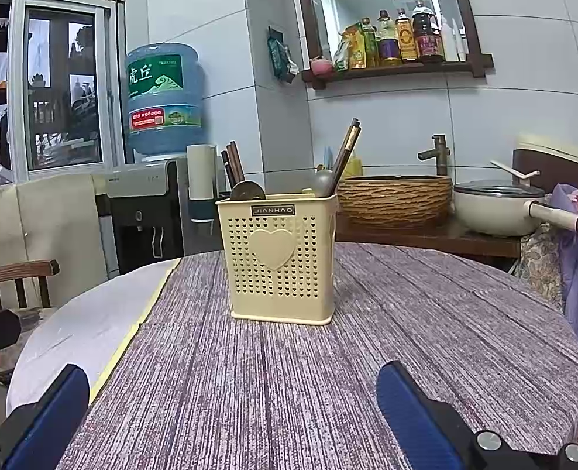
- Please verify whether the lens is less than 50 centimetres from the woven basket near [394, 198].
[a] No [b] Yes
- [a]
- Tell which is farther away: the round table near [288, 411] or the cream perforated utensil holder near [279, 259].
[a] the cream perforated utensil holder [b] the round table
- [a]
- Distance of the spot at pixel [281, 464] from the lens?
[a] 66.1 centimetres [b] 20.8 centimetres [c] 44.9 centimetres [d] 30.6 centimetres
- [b]
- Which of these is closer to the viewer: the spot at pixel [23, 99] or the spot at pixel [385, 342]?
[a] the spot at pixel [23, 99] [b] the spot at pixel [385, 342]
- [b]
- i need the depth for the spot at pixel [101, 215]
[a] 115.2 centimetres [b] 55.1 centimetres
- [a]
